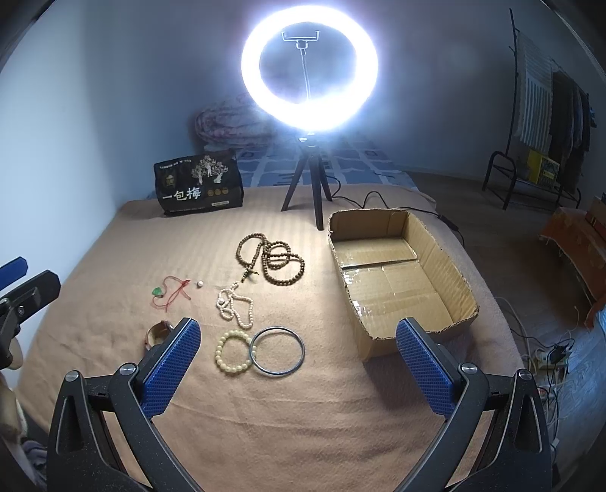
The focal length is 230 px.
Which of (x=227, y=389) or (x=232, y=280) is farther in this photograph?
(x=232, y=280)

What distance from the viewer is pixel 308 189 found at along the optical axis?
2.114ft

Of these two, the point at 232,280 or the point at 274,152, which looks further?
the point at 274,152

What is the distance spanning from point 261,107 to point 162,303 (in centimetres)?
41.5

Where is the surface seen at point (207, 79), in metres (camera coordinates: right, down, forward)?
(-0.546, -1.039, 1.042)

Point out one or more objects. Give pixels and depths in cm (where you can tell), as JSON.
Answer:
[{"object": "clothes rack", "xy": [545, 114]}, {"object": "metal bangle", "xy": [277, 351]}, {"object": "white bead necklace", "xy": [234, 304]}, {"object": "cream bead bracelet", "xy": [232, 352]}, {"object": "tripod", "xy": [316, 183], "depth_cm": 47.8}, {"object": "long brown bead strand", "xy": [272, 260]}]

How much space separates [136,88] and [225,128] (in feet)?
1.835

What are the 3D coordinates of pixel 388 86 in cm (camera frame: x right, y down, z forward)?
(63.9, -117.6, 126.7)

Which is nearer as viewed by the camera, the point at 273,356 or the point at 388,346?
the point at 388,346

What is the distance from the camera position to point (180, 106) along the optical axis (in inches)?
35.81

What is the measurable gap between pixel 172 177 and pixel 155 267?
0.829ft

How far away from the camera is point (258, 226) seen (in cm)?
51.3

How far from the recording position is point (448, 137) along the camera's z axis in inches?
56.20

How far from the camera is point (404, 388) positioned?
226mm

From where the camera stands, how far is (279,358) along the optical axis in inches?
10.81

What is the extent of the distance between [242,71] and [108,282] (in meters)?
0.523

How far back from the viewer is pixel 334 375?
0.253 metres

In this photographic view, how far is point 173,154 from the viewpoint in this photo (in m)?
0.940
